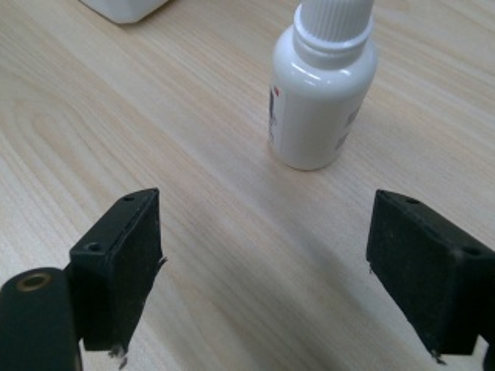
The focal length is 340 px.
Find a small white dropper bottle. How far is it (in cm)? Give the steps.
Location: (322, 99)
Opposite edges: (273, 81), (369, 86)
Size in pixels = √((369 - 273)² + (86 - 81)²) = 96 px
Actual size ≈ 2.8 cm
Depth = focal length · actual size / size in pixels = 340 · 2.8 / 96 = 9.9 cm
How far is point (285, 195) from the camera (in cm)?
13.6
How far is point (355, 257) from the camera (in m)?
0.125
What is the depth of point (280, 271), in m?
0.124
